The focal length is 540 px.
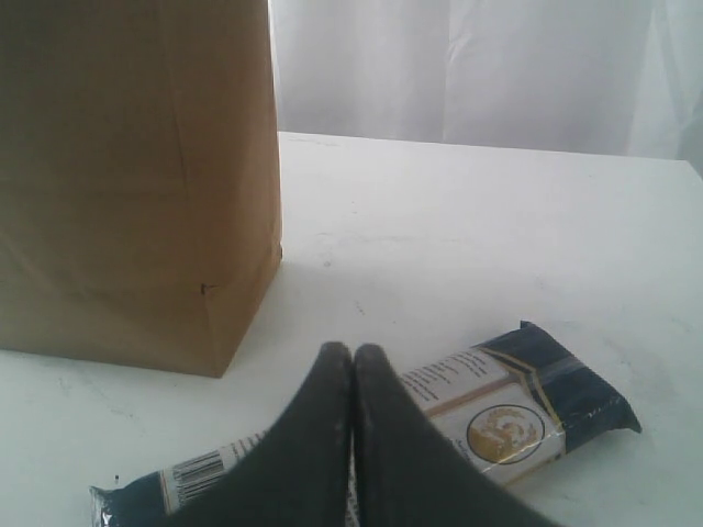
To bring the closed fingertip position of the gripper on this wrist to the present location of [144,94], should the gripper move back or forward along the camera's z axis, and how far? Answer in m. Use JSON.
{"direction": "forward", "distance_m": 0.145}

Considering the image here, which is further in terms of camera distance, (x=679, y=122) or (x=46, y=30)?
(x=679, y=122)

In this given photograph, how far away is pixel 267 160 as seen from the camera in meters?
0.374

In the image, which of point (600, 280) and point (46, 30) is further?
point (600, 280)

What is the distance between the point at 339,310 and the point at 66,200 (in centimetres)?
20.9

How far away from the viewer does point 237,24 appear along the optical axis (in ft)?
0.915

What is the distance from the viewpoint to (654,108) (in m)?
0.710

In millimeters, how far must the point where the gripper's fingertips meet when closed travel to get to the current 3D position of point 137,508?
196

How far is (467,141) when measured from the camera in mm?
791

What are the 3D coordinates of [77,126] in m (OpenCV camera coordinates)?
(-0.136, -0.057, 0.273)

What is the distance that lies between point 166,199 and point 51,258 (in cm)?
8.9

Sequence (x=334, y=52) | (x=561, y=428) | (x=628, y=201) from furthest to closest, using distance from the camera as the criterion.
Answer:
(x=334, y=52) > (x=628, y=201) > (x=561, y=428)

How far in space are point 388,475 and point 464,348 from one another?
1.089 ft

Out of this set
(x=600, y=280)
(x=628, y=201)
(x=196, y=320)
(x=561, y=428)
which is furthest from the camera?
(x=628, y=201)

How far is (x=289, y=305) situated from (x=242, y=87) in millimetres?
190

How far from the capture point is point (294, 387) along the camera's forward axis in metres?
0.359

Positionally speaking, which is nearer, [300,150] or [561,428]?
[561,428]

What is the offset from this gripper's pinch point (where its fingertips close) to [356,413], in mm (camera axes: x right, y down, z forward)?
(2, -2, -27)

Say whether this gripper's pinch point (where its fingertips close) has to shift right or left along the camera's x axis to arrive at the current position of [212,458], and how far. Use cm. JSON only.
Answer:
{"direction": "left", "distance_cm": 7.2}

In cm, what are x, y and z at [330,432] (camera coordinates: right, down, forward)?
(-0.3, 2.8, 8.1)

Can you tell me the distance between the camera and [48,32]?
0.820 ft

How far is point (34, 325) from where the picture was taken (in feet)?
1.195

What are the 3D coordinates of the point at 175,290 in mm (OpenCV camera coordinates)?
(-106, 30, 330)

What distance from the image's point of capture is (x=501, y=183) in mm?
622

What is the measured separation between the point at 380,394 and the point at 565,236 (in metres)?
0.473

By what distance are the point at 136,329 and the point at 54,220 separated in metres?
0.087

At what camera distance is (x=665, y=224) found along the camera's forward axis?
0.540 m
